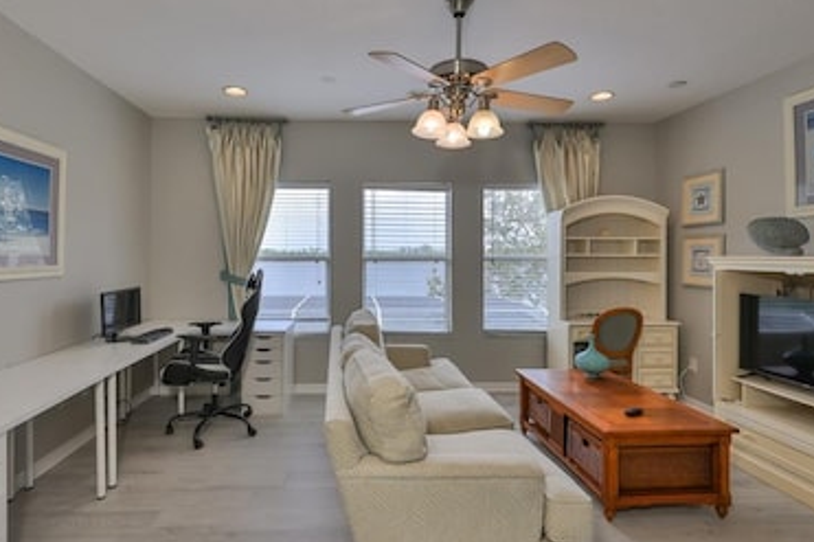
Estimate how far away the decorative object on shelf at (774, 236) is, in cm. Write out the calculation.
Edges: (747, 234), (810, 236)
True size ~ 37.9 cm
Apparent size = sqrt((810 - 747)**2 + (236 - 234)**2) = 63 px
Focal length ~ 510 px
Depth = focal length * true size / apparent size = 510 * 37.9 / 63 = 306.8 cm
